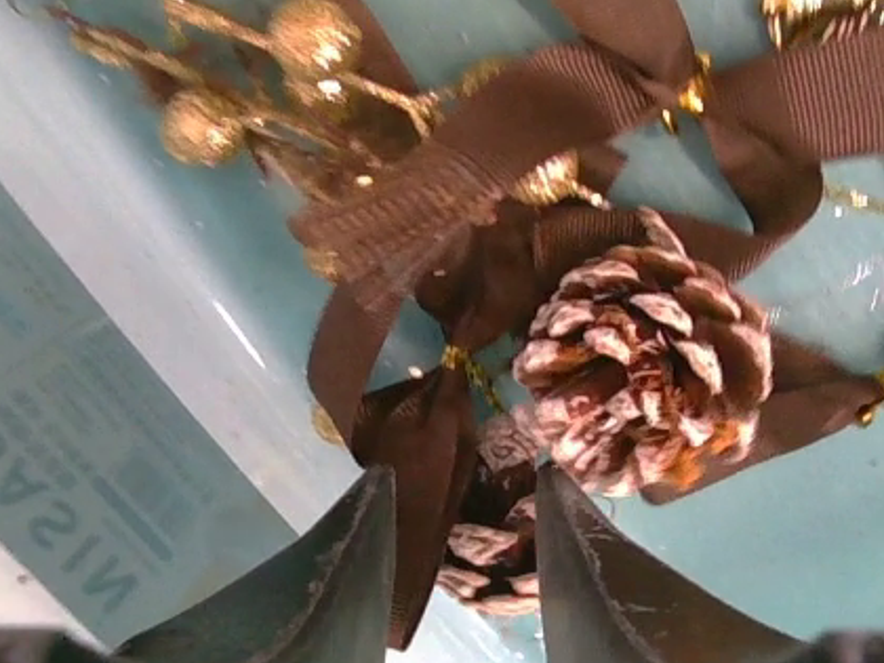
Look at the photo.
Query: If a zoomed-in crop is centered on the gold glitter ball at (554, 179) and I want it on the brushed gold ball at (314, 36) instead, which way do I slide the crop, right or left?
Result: Left
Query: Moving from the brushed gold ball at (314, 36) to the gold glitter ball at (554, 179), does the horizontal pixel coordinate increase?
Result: Yes
